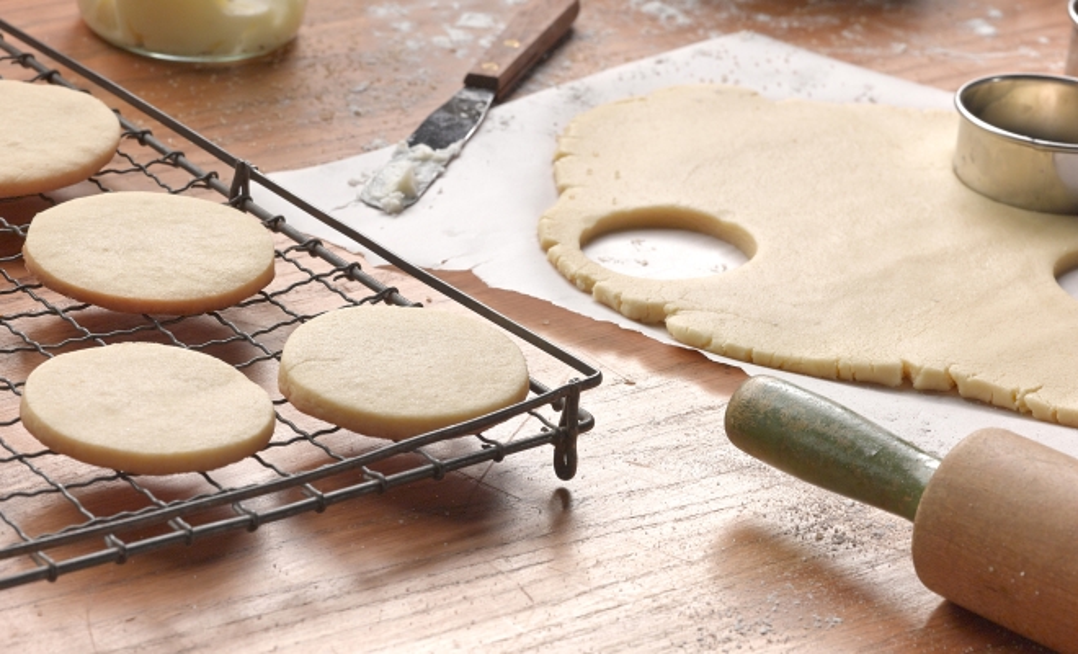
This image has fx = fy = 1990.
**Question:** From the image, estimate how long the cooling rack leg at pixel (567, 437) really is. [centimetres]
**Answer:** 2.8 cm

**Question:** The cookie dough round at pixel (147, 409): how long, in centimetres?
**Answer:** 7.0 cm

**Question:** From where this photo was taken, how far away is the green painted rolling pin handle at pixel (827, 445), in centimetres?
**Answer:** 56.6 cm

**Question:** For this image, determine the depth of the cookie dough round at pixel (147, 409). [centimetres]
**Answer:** 55.6 cm

